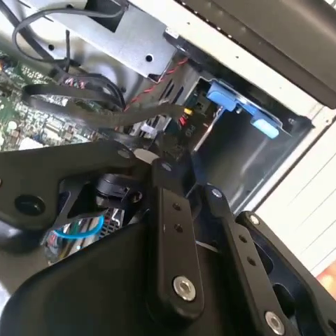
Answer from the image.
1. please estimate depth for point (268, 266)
4.1 in
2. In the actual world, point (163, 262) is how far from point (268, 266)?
2.1 in
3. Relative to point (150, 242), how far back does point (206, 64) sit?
2.8 in
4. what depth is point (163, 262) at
2.7 in
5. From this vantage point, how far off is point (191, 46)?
5.9 in
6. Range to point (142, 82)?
11.5 in
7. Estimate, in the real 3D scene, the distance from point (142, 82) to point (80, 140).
3.7 in
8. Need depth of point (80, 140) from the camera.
12.0 in
